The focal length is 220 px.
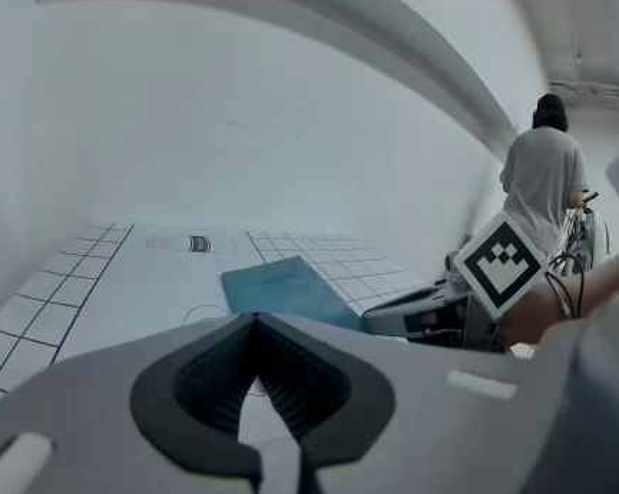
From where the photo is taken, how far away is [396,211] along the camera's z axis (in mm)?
865

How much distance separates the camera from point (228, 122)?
434 mm

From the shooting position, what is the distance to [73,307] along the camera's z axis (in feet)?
0.564

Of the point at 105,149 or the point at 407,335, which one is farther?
the point at 105,149

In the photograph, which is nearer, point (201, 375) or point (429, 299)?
point (201, 375)

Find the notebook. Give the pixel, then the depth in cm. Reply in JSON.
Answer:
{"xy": [290, 287], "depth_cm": 34.0}

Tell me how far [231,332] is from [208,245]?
16.12 inches

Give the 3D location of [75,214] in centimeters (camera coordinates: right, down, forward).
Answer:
(-55.8, -5.9, 32.9)

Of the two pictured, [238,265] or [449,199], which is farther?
[449,199]

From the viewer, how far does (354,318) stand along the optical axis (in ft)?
0.959

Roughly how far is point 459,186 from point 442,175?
22.4cm

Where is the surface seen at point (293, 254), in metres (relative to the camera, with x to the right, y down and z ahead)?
(-0.039, 0.018, 0.522)

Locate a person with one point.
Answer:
[546, 179]

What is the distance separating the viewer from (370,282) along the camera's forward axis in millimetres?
479

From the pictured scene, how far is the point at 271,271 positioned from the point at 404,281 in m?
0.330

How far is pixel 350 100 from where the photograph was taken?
0.567 metres

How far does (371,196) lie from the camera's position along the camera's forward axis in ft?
2.510

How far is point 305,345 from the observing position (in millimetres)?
77

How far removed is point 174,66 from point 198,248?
1.392ft
